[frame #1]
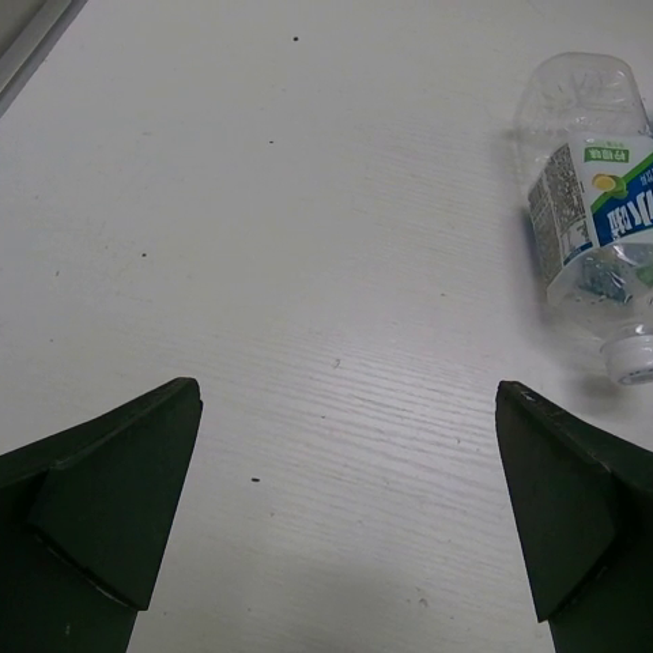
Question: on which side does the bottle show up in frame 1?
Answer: right

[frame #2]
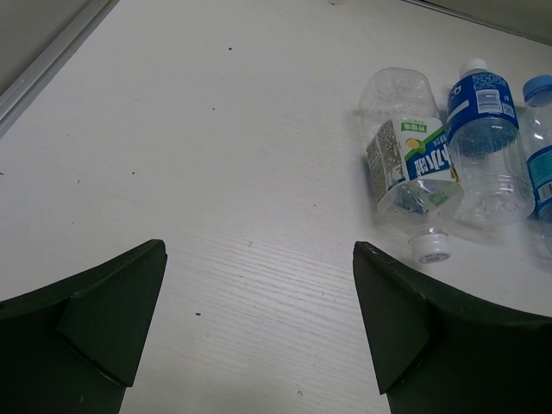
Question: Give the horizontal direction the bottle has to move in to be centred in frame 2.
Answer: left

